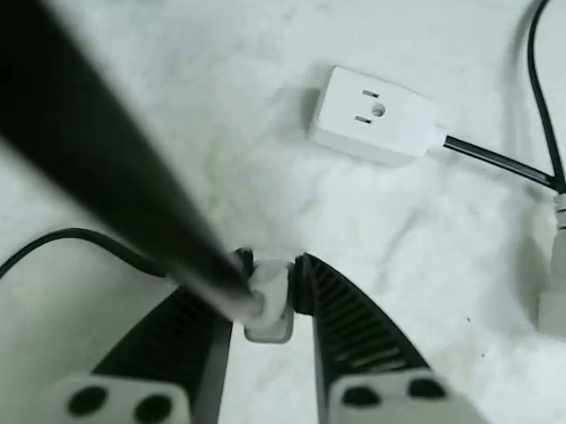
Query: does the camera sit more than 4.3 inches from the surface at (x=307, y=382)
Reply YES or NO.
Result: YES
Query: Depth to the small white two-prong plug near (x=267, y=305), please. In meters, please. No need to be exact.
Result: 0.12 meters
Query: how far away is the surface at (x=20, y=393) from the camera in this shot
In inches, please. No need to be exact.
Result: 7 inches
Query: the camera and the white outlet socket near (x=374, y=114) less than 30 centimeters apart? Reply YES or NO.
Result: YES
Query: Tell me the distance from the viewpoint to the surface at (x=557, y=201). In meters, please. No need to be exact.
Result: 0.18 meters
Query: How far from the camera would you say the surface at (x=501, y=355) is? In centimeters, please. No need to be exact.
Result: 18 centimeters
